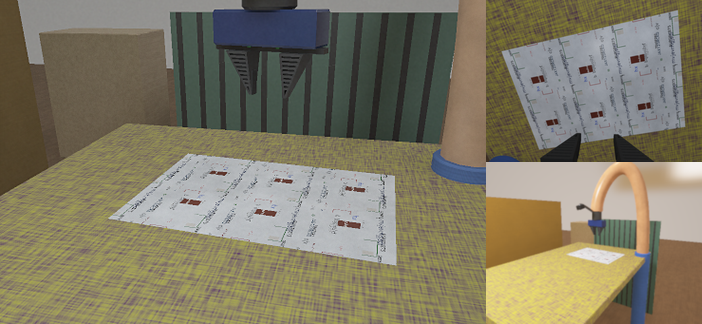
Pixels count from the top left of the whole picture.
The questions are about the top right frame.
- L/R offset to the sheet of paper from the tips?
- right 0.7 centimeters
- With 20 centimeters more along my pointing direction, would I still be short of the sheet of paper? (yes/no)
- no
